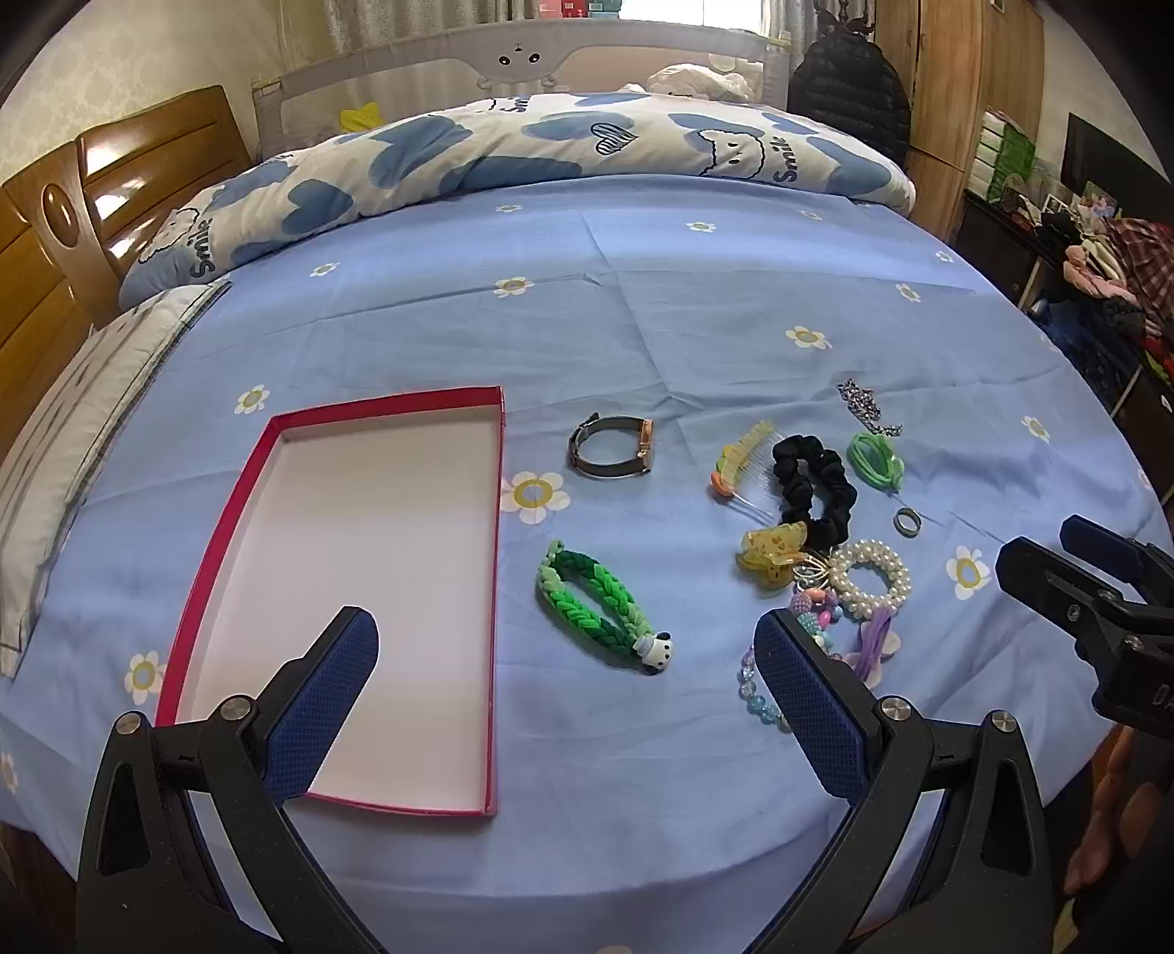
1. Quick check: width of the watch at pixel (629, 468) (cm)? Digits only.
5.9
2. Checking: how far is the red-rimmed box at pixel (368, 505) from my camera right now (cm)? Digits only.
30.1
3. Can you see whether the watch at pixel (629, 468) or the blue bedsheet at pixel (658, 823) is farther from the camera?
watch
